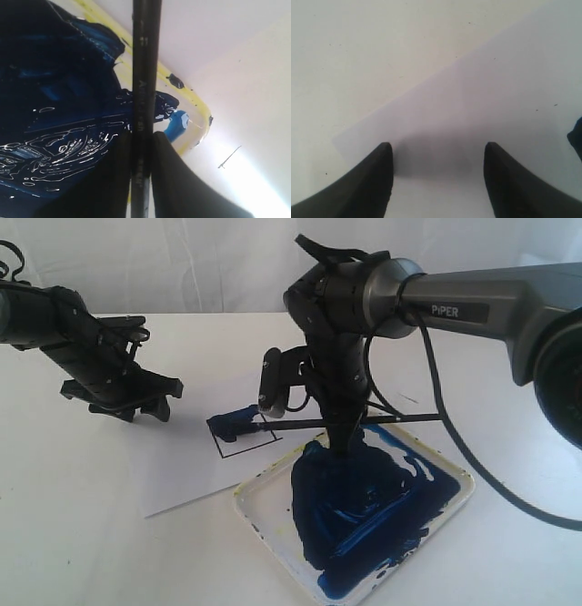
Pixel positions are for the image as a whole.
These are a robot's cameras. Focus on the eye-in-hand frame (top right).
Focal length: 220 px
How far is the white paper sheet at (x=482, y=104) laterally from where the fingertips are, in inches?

1.1 inches to the right

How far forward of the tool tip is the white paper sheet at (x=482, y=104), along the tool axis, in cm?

2.7 centimeters

